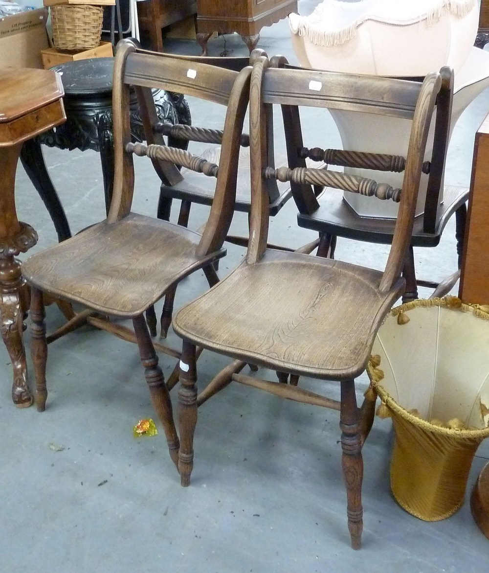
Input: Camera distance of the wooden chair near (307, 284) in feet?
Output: 6.6
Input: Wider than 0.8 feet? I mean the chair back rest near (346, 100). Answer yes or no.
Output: Yes
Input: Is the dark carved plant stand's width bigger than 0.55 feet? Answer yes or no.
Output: Yes
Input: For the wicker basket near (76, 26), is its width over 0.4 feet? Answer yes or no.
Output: Yes
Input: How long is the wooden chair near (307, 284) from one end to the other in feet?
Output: 3.1
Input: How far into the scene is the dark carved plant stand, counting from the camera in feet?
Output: 7.7
